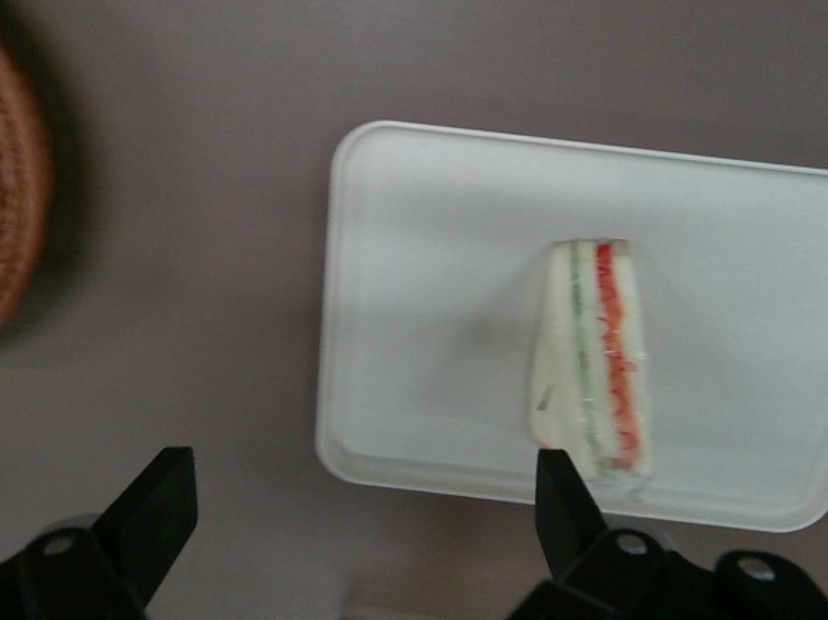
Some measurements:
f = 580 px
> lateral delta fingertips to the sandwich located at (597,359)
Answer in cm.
right: 11.9 cm
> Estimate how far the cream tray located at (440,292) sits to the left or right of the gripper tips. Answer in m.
right: 0.032 m
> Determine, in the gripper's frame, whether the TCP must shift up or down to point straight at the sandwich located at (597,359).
down
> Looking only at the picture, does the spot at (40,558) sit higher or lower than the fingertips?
lower
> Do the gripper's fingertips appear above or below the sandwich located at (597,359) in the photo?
below
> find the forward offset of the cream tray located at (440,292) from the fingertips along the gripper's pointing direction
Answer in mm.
235 mm
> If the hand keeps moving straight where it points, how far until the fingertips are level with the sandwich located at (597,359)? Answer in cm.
16.8 cm
